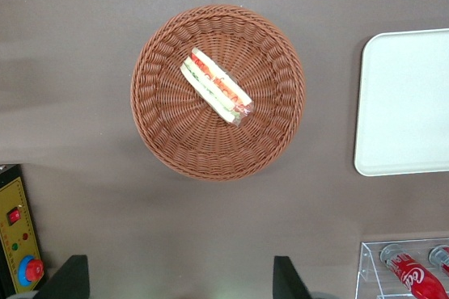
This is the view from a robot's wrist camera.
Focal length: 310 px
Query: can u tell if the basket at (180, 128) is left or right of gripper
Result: left
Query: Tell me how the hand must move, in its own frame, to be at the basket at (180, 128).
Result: left: 1.3 inches; up: 1.6 inches; forward: 17.1 inches
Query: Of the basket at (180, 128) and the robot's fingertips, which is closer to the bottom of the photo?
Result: the robot's fingertips
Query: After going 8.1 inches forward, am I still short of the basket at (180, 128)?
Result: yep
